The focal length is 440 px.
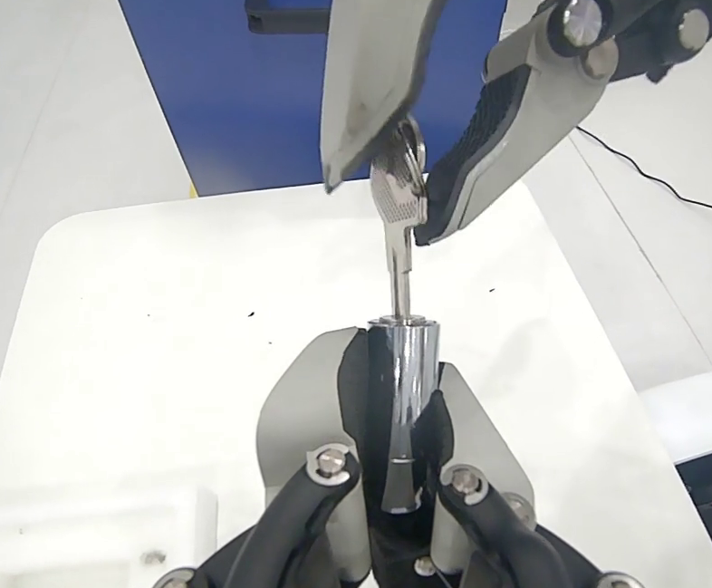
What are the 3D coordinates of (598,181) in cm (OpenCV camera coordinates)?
(87.9, -41.4, 157.0)

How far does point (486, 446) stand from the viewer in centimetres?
9.1

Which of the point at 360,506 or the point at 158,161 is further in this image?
the point at 158,161

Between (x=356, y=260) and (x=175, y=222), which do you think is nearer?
(x=356, y=260)

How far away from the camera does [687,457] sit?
0.572 m

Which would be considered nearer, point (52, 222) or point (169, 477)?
point (169, 477)

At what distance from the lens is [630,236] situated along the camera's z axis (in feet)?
4.549

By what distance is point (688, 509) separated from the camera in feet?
1.008

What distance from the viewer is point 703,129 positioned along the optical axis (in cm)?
178.6

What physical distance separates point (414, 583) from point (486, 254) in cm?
44.0

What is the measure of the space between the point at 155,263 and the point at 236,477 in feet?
0.900

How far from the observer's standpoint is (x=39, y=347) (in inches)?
17.70

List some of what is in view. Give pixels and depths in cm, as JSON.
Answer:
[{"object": "blue cabinet", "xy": [208, 49], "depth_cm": 53.5}, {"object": "lock", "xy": [411, 394], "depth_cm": 10.6}]

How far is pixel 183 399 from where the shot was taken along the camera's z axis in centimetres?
40.5

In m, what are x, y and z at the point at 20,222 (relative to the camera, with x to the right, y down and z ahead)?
(-1.057, -0.223, 1.485)

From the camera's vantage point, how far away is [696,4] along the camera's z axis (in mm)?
91

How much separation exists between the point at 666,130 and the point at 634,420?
1917 mm

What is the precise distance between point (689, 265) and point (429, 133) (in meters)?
1.196
